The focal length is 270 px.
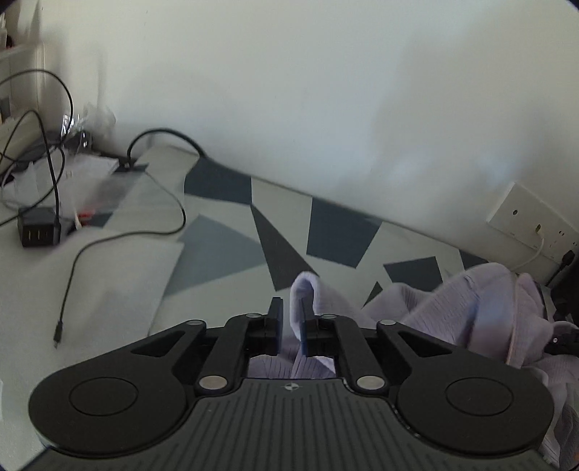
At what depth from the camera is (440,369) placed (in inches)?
2.34

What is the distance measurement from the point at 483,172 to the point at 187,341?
42.8 cm

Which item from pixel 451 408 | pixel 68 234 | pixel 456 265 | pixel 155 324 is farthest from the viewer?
pixel 456 265

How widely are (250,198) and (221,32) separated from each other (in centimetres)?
23.5

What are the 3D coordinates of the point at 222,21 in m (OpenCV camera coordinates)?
(-0.088, -0.279, 0.255)

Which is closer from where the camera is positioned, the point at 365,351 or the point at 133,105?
the point at 365,351

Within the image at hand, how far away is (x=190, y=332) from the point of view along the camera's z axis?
0.086 meters

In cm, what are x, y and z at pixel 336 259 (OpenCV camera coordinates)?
(5.4, 2.4, 31.9)

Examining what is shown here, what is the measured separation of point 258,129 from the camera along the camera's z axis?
13.93 inches

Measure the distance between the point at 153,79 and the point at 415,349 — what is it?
439 millimetres

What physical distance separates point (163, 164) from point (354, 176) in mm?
278

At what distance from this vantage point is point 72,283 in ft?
0.675

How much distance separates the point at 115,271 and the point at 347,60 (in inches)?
14.02

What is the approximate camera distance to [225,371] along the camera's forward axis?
0.064m

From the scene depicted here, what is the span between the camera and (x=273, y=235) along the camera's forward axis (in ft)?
1.060

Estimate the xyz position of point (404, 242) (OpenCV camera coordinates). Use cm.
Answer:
(16.9, 0.5, 37.9)

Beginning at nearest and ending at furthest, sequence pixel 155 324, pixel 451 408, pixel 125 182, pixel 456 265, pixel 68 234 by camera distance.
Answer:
pixel 451 408 < pixel 155 324 < pixel 68 234 < pixel 125 182 < pixel 456 265

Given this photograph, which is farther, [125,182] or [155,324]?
[125,182]

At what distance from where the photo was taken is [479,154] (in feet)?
1.011

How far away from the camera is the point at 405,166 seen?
350 millimetres

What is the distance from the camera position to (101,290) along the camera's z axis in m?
0.214

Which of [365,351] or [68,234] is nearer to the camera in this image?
[365,351]

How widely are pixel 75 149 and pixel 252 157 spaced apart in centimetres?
31.9
